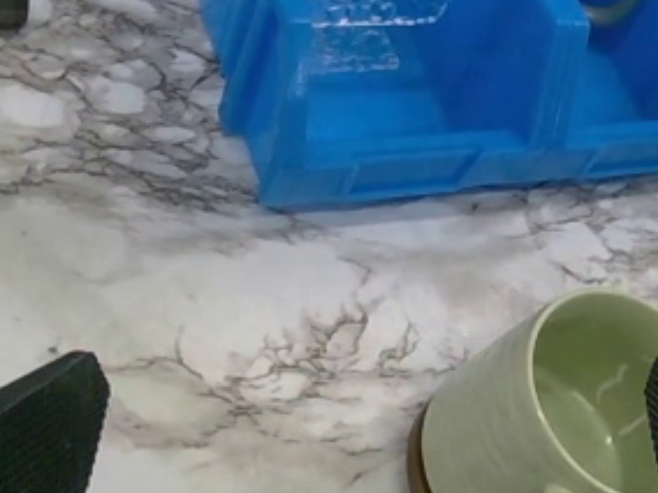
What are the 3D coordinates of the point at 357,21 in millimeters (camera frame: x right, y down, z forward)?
(16, -118, 481)

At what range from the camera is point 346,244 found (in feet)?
1.560

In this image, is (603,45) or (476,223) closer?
(476,223)

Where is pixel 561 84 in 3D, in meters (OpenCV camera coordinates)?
(0.120, -0.083, 0.459)

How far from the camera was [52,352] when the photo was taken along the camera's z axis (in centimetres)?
40.1

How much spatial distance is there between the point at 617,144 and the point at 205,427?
0.894 feet

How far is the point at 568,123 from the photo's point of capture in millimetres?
476

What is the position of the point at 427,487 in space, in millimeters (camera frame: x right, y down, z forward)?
(43, 103, 387)

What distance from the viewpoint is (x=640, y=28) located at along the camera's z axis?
0.591m

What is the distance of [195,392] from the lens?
0.409 meters

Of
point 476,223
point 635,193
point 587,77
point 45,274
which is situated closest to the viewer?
point 45,274

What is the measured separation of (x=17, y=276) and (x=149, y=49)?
0.509ft

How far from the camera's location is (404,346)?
453 mm

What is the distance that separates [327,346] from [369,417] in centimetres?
4.0

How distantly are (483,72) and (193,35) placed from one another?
0.535ft

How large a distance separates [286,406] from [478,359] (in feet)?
0.317

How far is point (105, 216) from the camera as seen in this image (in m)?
0.442

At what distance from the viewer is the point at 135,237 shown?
0.442 m

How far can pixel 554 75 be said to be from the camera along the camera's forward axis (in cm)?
45.5

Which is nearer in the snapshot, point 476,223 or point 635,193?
point 476,223

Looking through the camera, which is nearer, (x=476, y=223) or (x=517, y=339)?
(x=517, y=339)

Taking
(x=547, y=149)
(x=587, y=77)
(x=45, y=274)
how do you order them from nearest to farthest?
1. (x=45, y=274)
2. (x=547, y=149)
3. (x=587, y=77)

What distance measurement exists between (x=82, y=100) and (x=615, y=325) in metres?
0.285
